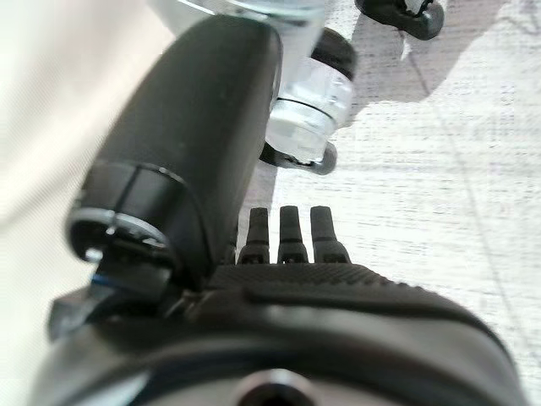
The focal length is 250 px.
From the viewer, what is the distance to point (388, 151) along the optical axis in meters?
0.543

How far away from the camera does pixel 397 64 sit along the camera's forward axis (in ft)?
1.783

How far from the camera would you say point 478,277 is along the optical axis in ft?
1.602

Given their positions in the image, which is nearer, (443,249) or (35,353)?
(35,353)

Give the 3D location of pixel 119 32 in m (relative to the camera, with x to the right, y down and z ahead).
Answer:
(-0.193, -0.251, 0.379)

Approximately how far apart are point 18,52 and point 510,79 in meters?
0.817

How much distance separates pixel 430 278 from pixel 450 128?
0.991ft

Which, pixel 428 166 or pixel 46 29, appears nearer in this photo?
pixel 46 29

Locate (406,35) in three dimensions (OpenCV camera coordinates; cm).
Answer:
(33.1, -35.3, 54.0)

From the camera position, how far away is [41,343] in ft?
1.176

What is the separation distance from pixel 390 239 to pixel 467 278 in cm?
15.0

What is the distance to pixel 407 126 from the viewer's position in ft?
1.750

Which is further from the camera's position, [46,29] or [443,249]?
[443,249]

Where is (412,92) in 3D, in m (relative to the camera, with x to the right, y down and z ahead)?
(0.339, -0.227, 0.532)

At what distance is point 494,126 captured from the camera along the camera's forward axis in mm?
486

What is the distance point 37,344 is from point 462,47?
2.950ft

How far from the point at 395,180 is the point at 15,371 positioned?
2.353 feet

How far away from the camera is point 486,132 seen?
48.9 centimetres

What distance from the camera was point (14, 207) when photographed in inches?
13.13

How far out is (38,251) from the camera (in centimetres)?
34.6

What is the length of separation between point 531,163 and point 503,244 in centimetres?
15.8
